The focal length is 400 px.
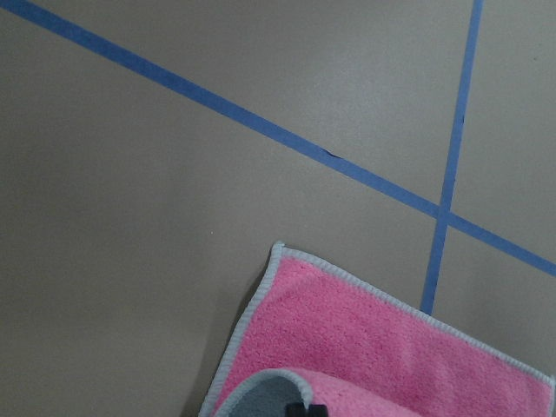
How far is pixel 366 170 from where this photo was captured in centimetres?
27.3

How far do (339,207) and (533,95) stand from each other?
232 mm

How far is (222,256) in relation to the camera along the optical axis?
227mm

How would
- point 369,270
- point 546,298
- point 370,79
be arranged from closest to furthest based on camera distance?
point 369,270 → point 370,79 → point 546,298

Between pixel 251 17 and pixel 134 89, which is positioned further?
pixel 251 17

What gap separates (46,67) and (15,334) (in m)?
0.13

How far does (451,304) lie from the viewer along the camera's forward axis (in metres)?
0.28

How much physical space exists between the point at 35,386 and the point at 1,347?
23 mm

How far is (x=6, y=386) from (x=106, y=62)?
6.62 inches

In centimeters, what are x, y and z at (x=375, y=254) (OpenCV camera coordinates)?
(6.4, 2.9, 26.4)

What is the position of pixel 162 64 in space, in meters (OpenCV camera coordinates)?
(-0.067, -0.084, 0.234)

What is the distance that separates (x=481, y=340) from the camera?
0.28 m

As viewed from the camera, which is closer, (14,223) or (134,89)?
(14,223)

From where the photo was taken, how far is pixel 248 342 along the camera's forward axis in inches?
8.64

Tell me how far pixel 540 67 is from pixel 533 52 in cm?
1.5

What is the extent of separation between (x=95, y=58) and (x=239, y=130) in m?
0.09

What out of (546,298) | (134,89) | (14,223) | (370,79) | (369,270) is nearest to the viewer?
(14,223)

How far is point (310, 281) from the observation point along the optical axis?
239 millimetres

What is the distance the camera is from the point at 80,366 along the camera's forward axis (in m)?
0.19

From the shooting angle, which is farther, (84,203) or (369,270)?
(369,270)

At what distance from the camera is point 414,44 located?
312 millimetres

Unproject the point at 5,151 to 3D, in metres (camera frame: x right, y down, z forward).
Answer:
(-0.133, -0.029, 0.196)

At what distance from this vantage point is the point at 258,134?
248mm
